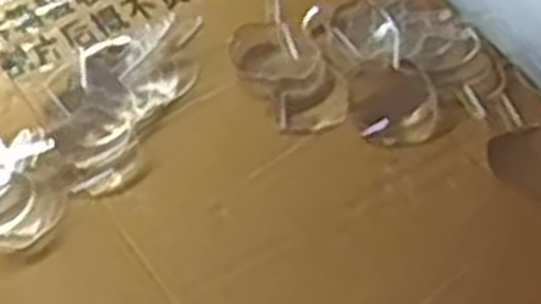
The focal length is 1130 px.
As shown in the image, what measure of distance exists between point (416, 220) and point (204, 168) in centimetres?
12.0

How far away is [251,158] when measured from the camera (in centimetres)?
64.2

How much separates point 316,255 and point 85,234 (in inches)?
4.90

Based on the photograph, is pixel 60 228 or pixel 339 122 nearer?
pixel 60 228

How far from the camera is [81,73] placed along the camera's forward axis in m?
0.646

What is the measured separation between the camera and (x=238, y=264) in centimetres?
60.1

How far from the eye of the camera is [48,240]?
589 millimetres

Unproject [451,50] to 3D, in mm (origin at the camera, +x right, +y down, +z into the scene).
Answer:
(107, -60, 694)

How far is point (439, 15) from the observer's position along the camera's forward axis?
0.701m

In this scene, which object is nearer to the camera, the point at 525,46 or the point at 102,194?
the point at 102,194

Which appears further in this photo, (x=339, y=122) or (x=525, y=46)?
(x=525, y=46)

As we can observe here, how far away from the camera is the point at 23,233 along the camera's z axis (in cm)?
58.8

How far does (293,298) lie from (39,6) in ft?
0.816

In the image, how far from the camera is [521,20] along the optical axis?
73.7cm

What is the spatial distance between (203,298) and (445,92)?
0.198 metres

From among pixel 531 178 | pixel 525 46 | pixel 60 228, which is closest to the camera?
pixel 60 228

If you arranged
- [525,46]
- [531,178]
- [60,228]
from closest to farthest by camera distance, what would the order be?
[60,228], [531,178], [525,46]

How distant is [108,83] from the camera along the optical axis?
649mm

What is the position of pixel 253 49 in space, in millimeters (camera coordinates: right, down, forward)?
(-11, -62, 690)

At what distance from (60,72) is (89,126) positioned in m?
0.041

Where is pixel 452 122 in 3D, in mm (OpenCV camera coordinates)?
(104, -17, 668)

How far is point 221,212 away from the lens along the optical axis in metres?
0.619

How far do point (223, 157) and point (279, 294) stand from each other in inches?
3.60
